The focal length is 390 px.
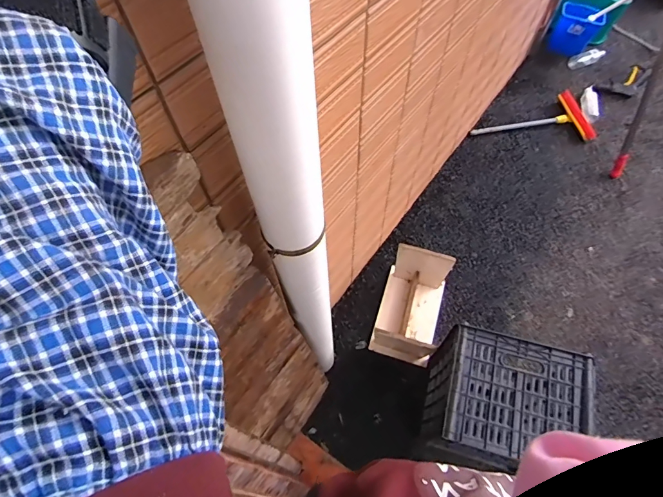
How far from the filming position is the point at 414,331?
57.13 inches

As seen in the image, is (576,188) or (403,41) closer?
(403,41)

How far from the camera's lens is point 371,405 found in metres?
1.340

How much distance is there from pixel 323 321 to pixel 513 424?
19.81 inches

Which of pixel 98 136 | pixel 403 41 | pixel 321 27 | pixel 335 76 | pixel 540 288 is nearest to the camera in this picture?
pixel 98 136

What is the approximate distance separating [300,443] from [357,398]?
0.236 metres

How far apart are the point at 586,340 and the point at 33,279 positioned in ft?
5.500

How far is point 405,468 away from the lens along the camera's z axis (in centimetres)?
29.8

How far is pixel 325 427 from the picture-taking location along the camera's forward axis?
51.73 inches

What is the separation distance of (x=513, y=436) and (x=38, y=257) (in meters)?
1.009

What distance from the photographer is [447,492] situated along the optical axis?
279 mm

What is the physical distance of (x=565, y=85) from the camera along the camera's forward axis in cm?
206.7

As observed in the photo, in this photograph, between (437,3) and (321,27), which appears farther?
(437,3)

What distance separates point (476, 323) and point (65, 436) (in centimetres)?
150.1

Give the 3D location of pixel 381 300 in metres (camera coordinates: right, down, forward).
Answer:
(0.192, 0.199, 1.510)

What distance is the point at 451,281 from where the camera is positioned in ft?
5.074

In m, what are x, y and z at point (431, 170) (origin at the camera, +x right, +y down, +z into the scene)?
(0.421, -0.326, 1.650)

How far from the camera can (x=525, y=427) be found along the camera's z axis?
35.52 inches

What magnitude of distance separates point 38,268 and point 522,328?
156.9 centimetres

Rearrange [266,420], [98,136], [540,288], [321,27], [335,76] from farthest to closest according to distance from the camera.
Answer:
[540,288], [266,420], [335,76], [321,27], [98,136]

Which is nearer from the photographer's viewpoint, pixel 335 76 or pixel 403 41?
pixel 335 76

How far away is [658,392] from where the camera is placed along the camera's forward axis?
4.320 ft

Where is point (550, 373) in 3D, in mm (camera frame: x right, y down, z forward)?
(529, 302, 947)
